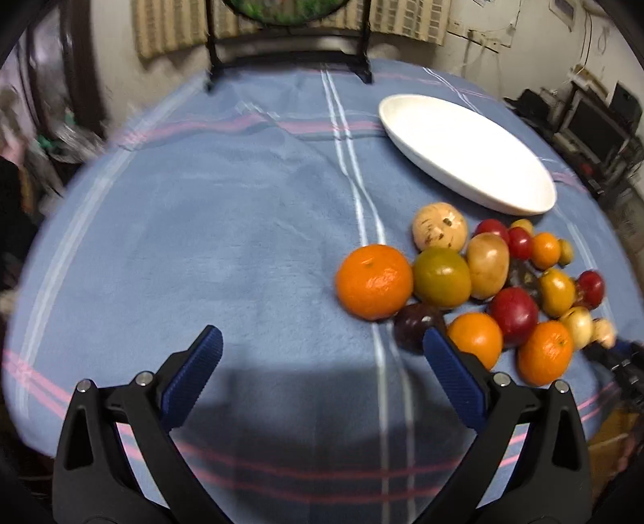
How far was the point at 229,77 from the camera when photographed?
0.435 metres

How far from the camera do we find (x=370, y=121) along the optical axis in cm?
28.8

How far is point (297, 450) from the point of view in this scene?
9.8 centimetres

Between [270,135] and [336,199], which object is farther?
[270,135]

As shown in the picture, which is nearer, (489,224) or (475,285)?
(475,285)

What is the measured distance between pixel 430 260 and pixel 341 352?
0.074 m

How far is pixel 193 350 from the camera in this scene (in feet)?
0.272

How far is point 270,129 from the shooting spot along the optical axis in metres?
0.249

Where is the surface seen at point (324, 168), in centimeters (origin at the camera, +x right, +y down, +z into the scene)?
(0.2, -8.4, 21.2)

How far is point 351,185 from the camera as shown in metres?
0.201

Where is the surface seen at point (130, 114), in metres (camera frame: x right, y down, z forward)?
(-0.866, -0.660, 0.719)

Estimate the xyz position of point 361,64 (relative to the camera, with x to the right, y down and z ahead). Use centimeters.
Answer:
(8.9, -43.9, 42.2)

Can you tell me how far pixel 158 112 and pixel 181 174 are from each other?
0.251m

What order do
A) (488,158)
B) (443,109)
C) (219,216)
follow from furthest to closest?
(443,109) > (488,158) > (219,216)

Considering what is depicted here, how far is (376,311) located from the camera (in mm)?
130

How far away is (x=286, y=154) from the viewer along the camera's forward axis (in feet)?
0.727

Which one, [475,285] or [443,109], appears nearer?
[475,285]

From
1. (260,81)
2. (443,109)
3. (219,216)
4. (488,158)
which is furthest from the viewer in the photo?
(260,81)

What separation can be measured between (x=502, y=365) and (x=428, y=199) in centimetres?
15.7

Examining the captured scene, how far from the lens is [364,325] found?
140mm

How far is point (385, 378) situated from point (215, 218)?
16.8cm

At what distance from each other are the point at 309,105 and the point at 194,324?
0.330 meters

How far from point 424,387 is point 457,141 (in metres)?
0.316
